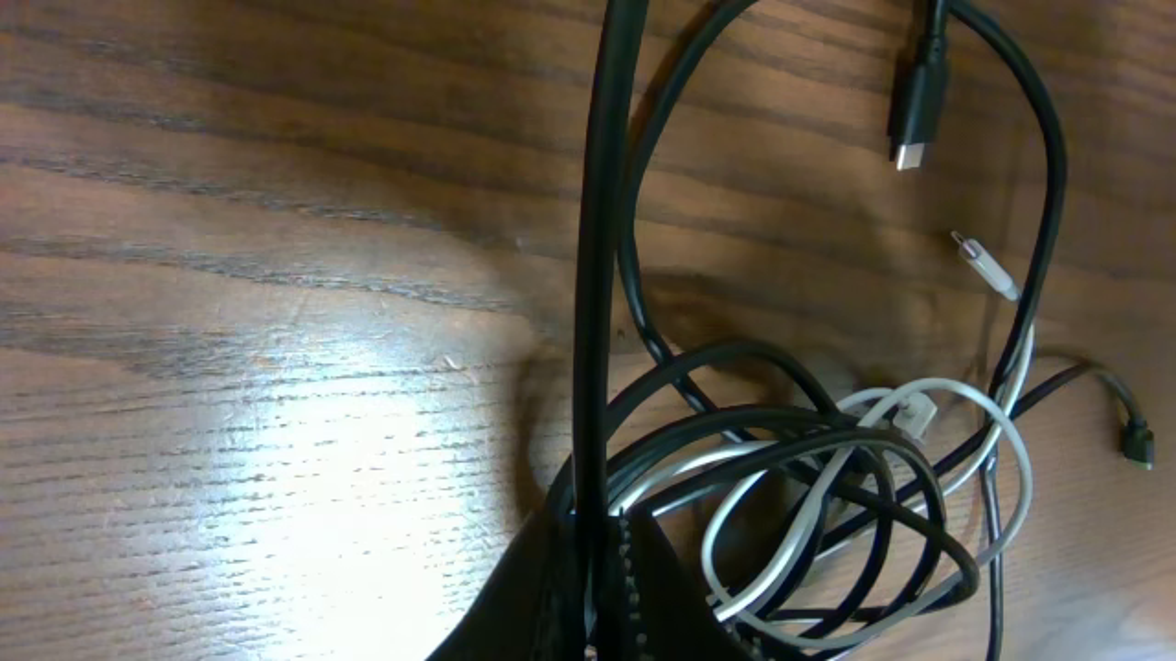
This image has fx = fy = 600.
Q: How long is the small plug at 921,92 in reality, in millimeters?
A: 33 millimeters
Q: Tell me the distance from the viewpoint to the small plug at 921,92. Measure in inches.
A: 6.0 inches
